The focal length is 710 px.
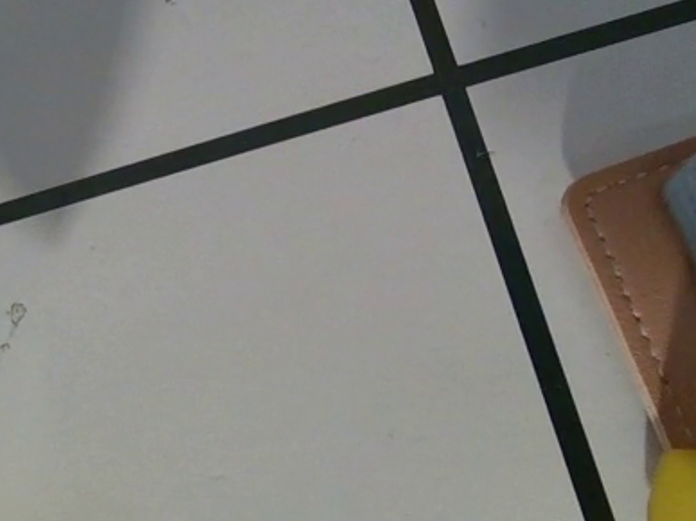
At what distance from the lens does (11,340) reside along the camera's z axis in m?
0.114

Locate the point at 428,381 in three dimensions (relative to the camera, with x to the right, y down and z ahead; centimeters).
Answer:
(1.2, 1.8, 10.8)

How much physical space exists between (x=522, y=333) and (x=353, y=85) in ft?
0.157

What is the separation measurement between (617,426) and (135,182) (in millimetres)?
83

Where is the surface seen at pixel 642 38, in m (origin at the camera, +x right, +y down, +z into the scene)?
(0.047, -0.035, 0.115)

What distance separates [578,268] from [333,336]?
0.038 meters

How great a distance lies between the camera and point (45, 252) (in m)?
0.117

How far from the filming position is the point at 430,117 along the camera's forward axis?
0.116 meters

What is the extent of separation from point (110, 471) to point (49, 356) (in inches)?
0.83

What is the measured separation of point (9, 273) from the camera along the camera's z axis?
0.116m

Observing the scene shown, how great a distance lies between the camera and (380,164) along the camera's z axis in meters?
0.115

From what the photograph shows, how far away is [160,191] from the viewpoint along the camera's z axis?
0.117 metres

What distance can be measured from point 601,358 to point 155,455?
0.224ft

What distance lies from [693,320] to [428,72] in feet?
0.178

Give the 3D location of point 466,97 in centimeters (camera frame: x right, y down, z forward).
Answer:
(1.9, -2.6, 11.6)

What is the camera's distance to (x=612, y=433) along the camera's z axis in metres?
0.105

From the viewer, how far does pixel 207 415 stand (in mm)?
110

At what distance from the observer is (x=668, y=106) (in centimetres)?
11.3
